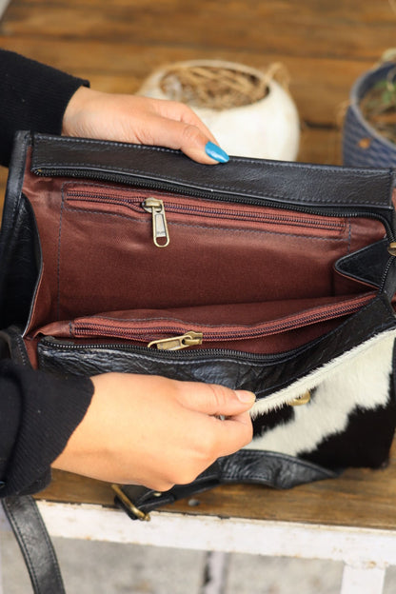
- Taking 35 cm as the threshold, is the interior zip pocket near (x=199, y=332) beyond it from the camera?
- yep
- I want to know how far the surface at (x=136, y=431) is from the camera.
- about 59.3 cm
- Using depth, how far is the interior zip pocket near (x=199, y=332) from the surface at (x=136, y=431)?
- about 8.9 cm
- Estimate depth: the surface at (x=297, y=481).
- about 71.4 cm
